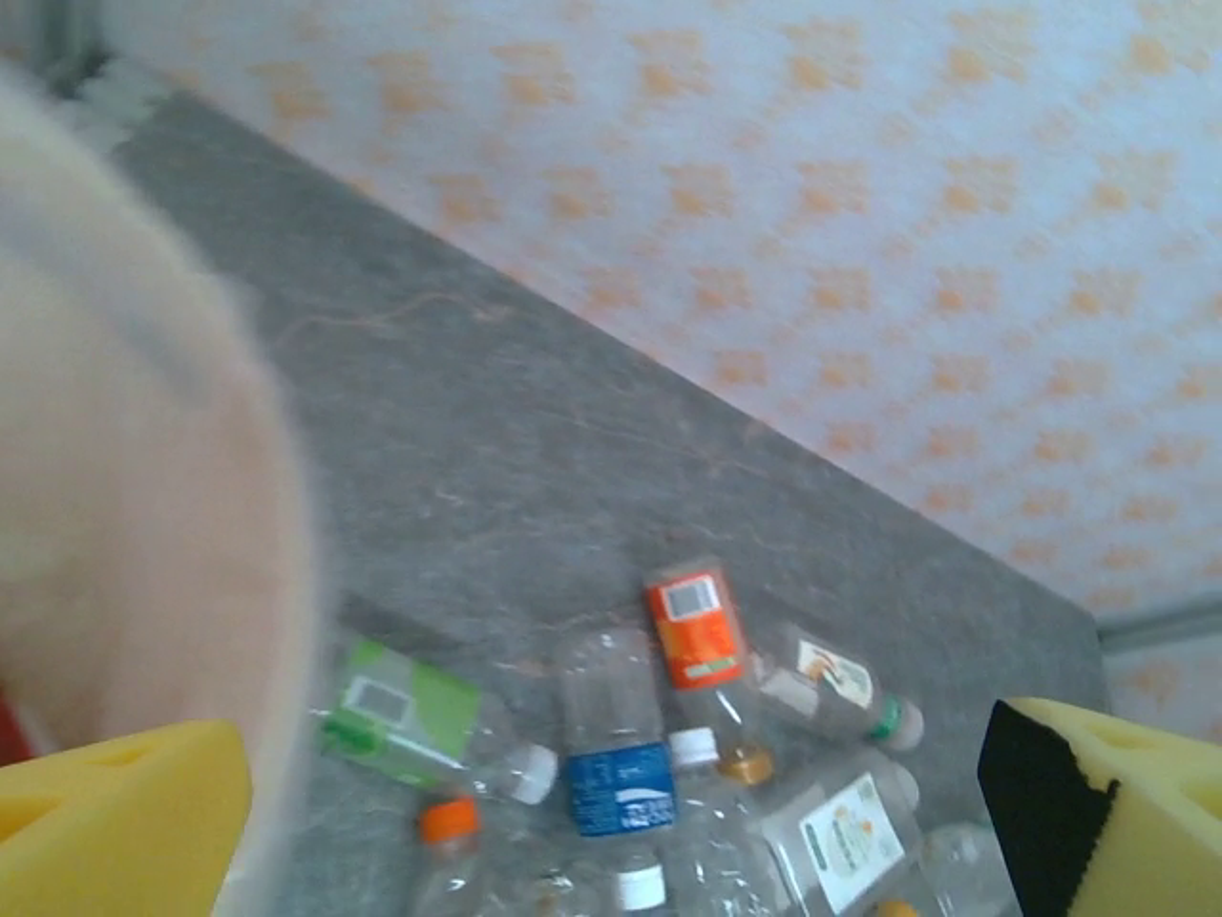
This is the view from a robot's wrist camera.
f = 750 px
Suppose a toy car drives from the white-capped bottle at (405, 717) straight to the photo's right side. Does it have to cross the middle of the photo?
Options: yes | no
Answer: yes
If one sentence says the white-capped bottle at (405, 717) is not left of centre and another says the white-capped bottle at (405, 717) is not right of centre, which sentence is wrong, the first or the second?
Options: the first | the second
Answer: the first
